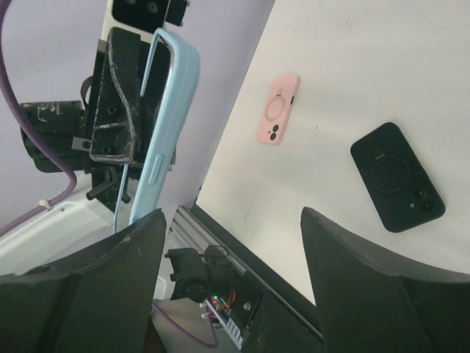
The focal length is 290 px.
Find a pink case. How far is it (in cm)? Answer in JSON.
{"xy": [283, 91], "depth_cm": 60.6}
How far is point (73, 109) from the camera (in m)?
0.269
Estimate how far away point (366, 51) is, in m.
0.483
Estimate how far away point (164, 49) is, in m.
0.159
